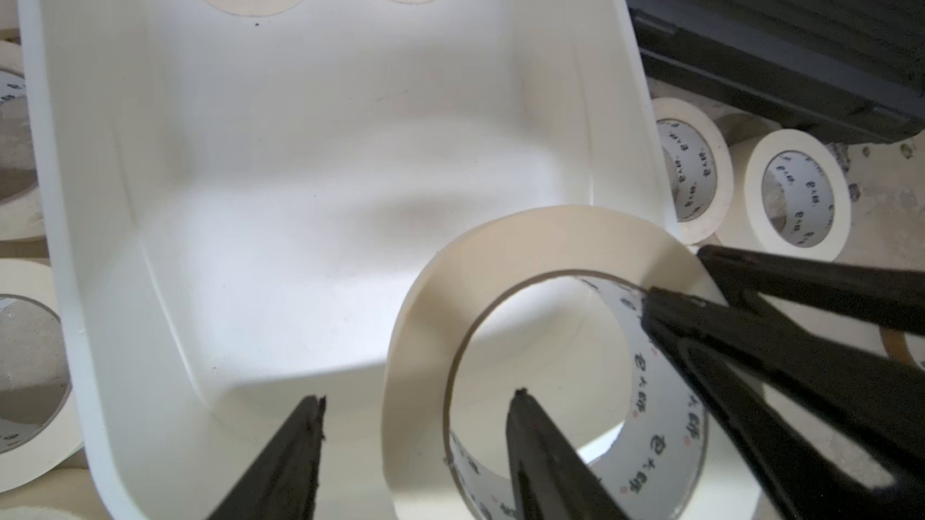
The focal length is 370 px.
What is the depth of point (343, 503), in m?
0.195
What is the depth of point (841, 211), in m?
0.329
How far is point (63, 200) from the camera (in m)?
0.167
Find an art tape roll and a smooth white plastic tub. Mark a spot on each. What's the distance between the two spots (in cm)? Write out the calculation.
Art tape roll: at (683, 499), depth ~ 10.4 cm
Smooth white plastic tub: at (268, 162), depth ~ 27.2 cm
Difference across the image ~ 21.8 cm
Depth difference = 27.2 - 10.4 = 16.8 cm
Straight-line distance = sqrt(difference across the image**2 + depth difference**2) = sqrt(21.8**2 + 16.8**2) = 27.5 cm
